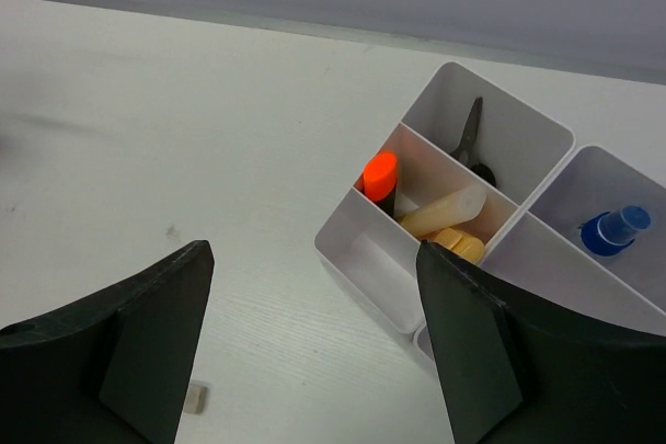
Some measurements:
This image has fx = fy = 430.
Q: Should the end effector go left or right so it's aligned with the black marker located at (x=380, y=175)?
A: right
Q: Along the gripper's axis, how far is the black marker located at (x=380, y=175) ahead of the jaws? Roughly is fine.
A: about 0.11 meters
